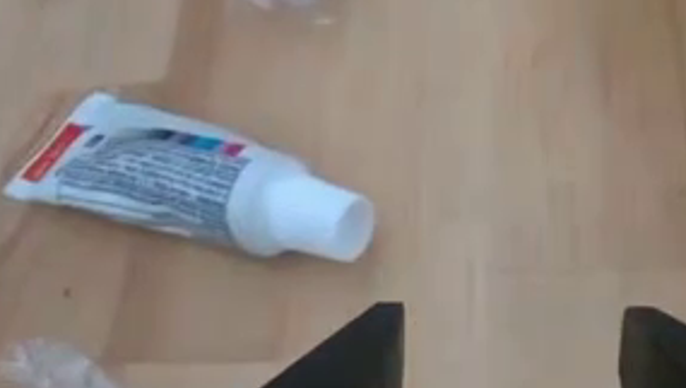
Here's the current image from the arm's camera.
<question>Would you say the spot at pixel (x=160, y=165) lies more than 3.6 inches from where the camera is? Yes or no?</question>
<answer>Yes</answer>
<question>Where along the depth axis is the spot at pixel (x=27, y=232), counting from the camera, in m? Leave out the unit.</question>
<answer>0.220</answer>
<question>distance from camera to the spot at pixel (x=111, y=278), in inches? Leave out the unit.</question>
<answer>8.0</answer>
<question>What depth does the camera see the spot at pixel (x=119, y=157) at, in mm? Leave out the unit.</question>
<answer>202</answer>
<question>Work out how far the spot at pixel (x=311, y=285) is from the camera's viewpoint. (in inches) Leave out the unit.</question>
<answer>7.2</answer>
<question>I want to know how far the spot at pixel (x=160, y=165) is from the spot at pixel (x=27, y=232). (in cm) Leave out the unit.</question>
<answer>5.1</answer>
